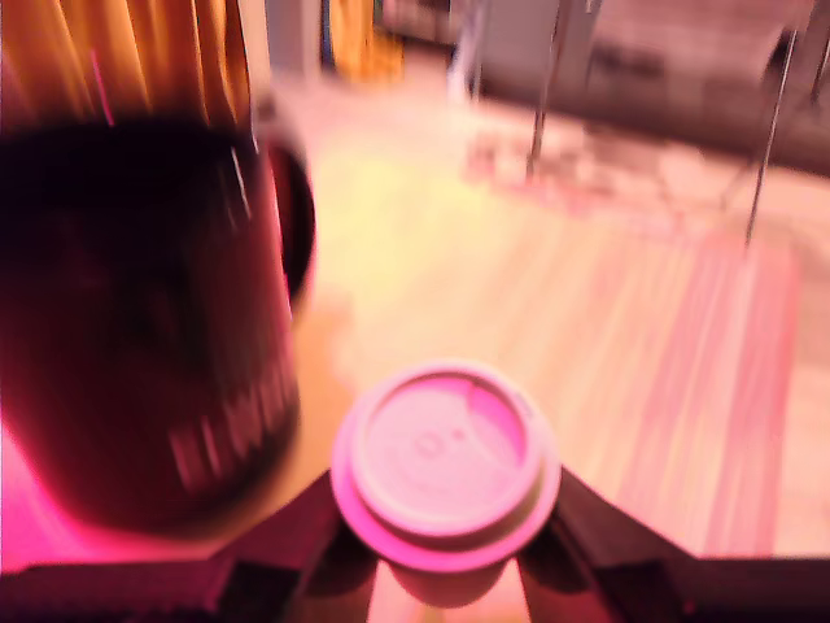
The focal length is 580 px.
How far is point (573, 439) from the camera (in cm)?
20.3
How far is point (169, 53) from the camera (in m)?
1.685
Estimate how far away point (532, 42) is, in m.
2.180
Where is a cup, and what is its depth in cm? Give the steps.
Location: (448, 470)
Edge pixels: (368, 545), (528, 402)
Apparent span = sqrt((528 - 368)**2 + (545 - 402)**2) = 215 px
Actual span ~ 3.2 cm
Distance from the camera = focal length * actual span / apparent span = 580 * 3.2 / 215 = 8.6 cm
